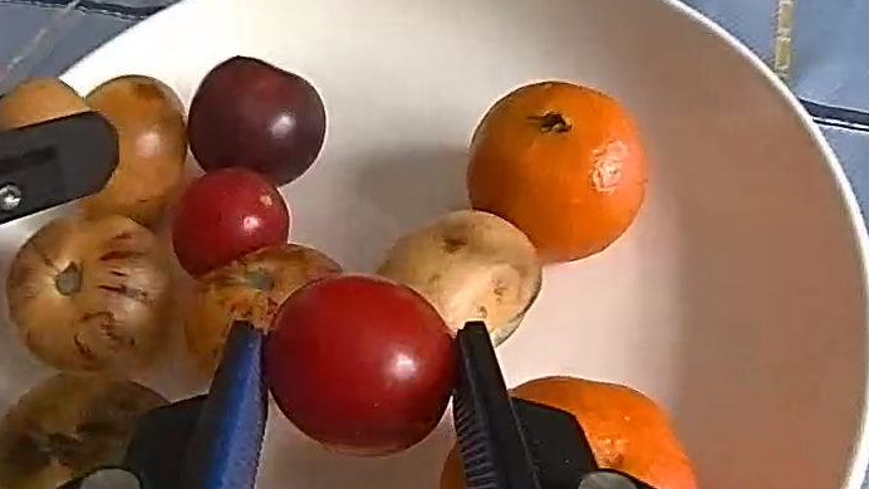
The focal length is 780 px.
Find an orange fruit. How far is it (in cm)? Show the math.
Location: (555, 157)
Endpoints: (489, 111), (633, 219)
Size in pixels = √((633 − 489)² + (219 − 111)²) = 180 px
True size ≈ 4.3 cm
Depth = focal length × true size / size in pixels = 780 × 4.3 / 180 = 18.6 cm
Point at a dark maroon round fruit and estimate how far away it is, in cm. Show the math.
Location: (255, 112)
Endpoints: (191, 107), (325, 131)
Size in pixels = √((325 − 191)² + (131 − 107)²) = 136 px
True size ≈ 3.9 cm
Depth = focal length × true size / size in pixels = 780 × 3.9 / 136 = 22.4 cm
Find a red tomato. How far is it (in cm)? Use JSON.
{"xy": [359, 356], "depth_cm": 11.0}
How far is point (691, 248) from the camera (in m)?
0.184
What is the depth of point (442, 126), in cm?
23.6
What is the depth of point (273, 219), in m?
0.197
